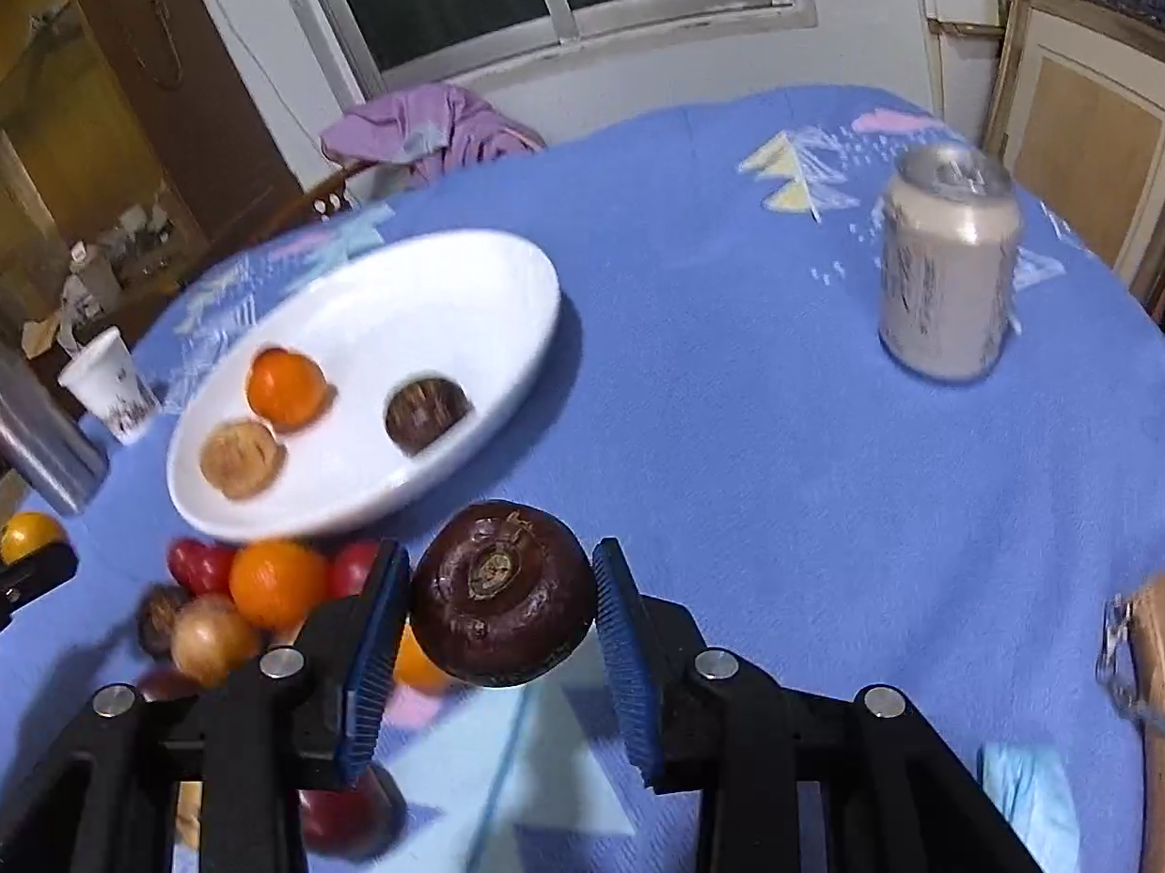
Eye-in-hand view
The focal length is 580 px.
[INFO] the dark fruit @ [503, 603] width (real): 3.9 cm
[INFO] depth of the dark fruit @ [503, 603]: 11.3 cm
